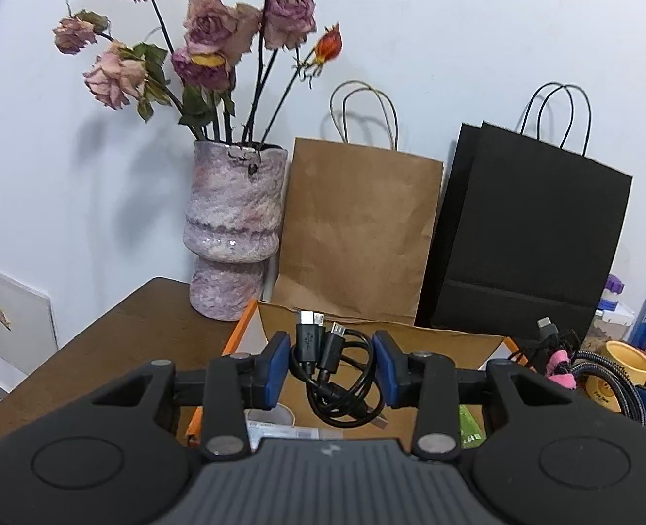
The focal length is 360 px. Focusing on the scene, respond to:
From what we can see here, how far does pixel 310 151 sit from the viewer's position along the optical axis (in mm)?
478

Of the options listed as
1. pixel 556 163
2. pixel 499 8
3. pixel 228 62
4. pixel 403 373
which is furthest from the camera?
pixel 499 8

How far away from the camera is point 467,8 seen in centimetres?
41.4

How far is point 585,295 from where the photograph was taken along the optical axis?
41.2 cm

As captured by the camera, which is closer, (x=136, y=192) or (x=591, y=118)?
(x=591, y=118)

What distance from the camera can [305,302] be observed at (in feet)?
1.68

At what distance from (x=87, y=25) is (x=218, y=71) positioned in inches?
9.88

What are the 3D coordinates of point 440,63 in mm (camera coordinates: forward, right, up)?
(451, 170, 289)

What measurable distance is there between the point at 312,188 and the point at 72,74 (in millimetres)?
552

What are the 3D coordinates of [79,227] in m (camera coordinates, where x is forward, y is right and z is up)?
(0.611, -0.492, 0.067)

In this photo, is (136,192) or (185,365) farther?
(136,192)

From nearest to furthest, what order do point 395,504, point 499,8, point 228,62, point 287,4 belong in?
point 395,504
point 287,4
point 228,62
point 499,8

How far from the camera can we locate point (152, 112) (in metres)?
0.37

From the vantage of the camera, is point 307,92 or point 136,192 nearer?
point 307,92

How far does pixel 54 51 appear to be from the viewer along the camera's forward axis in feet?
1.64

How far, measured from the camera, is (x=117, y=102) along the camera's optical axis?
31.6 centimetres

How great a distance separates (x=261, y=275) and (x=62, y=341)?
62.6 centimetres

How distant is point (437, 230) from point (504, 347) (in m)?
0.19

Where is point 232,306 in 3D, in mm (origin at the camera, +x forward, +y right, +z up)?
(486, -124, -60)

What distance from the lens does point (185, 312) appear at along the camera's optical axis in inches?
19.51

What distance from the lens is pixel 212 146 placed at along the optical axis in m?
0.40

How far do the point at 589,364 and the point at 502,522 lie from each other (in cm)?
19.3

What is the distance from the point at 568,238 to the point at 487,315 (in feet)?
0.50
